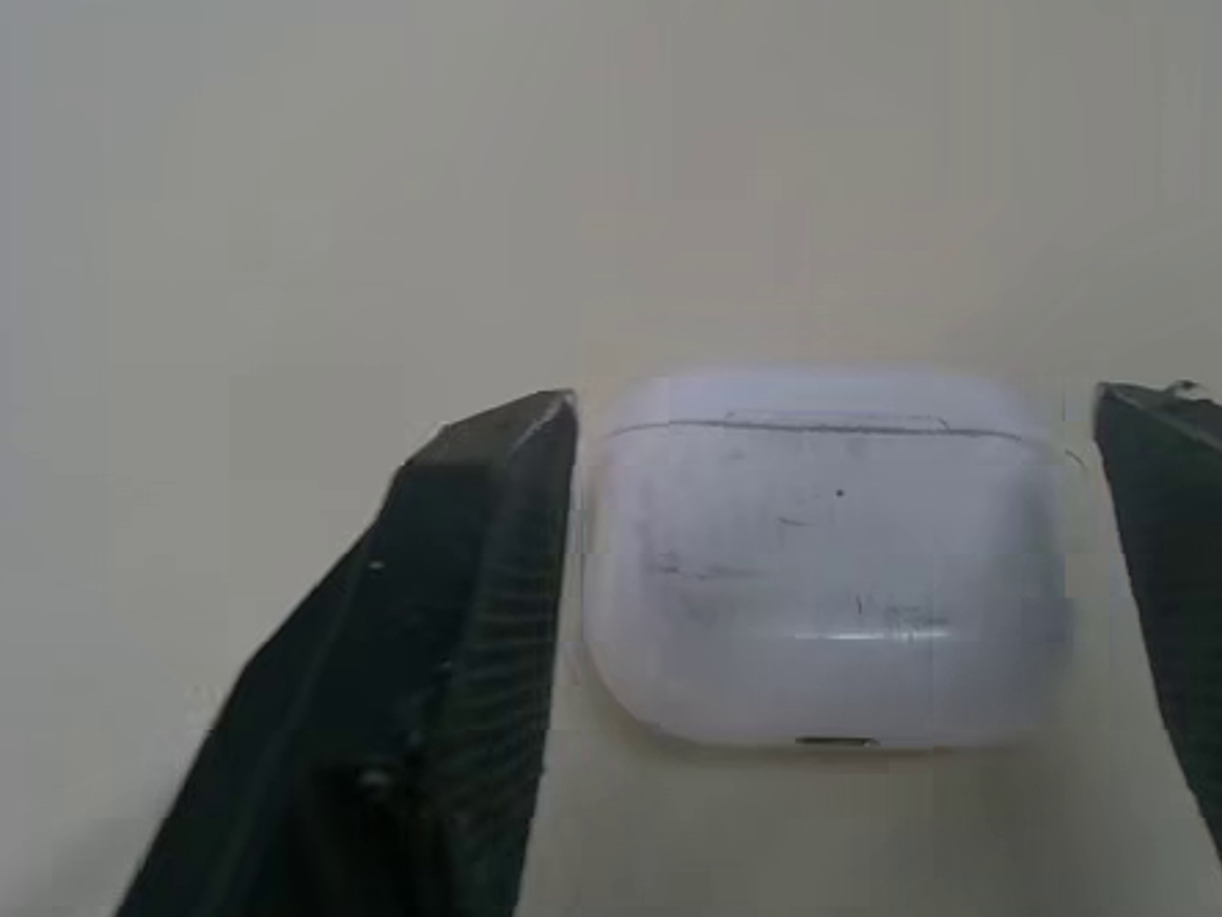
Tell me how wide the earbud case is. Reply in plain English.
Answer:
For the earbud case, the width is 4.7 cm.
